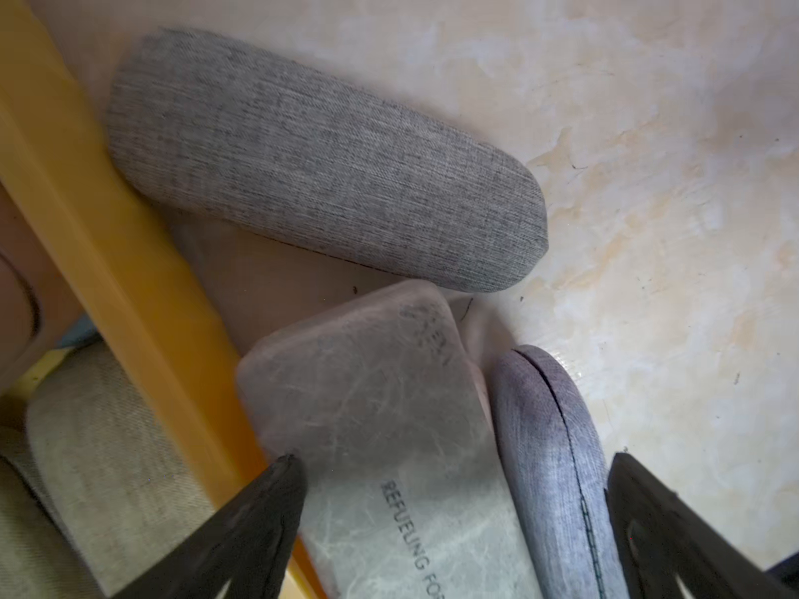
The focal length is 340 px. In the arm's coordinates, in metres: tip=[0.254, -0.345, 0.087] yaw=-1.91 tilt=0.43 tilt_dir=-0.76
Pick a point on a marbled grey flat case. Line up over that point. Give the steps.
Marbled grey flat case: pixel (381, 426)
Where the gripper would land: (441, 455)
Error right in the image ~ -0.018 m
Error up in the image ~ 0.012 m
Image right, in the arm's axes = (cos(yaw), sin(yaw)) = (cos(-1.91), sin(-1.91)) = (-0.333, -0.943)
Image up, in the arm's axes = (-sin(yaw), cos(yaw)) = (0.943, -0.333)
Move = error right * image right + error up * image up = -0.018 * (-0.333, -0.943) + 0.012 * (0.943, -0.333) = (0.017, 0.013) m
Target = tip + move = (0.254, -0.345) + (0.017, 0.013) = (0.271, -0.332) m
Distance to move = sqrt(0.017**2 + 0.013**2) = 0.021 m
Lined up before the move (within 0.02 m)? 0.021 >= 0.02, so no
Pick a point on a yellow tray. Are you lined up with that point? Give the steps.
Yellow tray: pixel (95, 206)
Where the gripper would land: (441, 455)
Error right in the image ~ -0.092 m
Error up in the image ~ 0.071 m
Image right, in the arm's axes = (cos(yaw), sin(yaw)) = (cos(-1.91), sin(-1.91)) = (-0.333, -0.943)
Image up, in the arm's axes = (-sin(yaw), cos(yaw)) = (0.943, -0.333)
Move = error right * image right + error up * image up = -0.092 * (-0.333, -0.943) + 0.071 * (0.943, -0.333) = (0.098, 0.063) m
Target = tip + move = (0.254, -0.345) + (0.098, 0.063) = (0.352, -0.282) m
Distance to move = sqrt(0.098**2 + 0.063**2) = 0.117 m
Lined up (within 0.02 m)? 0.117 >= 0.02, so no
